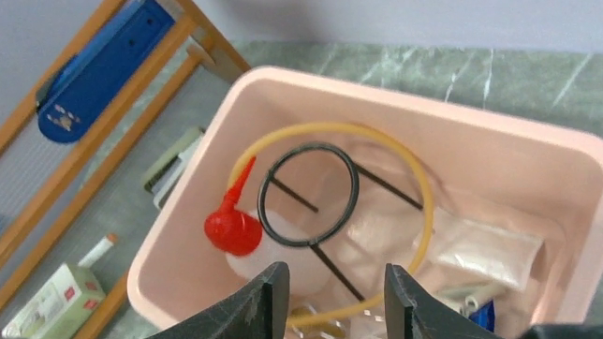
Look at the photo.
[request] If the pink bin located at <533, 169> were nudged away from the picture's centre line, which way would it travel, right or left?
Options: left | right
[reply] right
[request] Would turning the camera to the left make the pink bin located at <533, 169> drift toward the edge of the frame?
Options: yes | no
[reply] yes
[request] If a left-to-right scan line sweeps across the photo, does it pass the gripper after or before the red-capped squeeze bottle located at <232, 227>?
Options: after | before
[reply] after
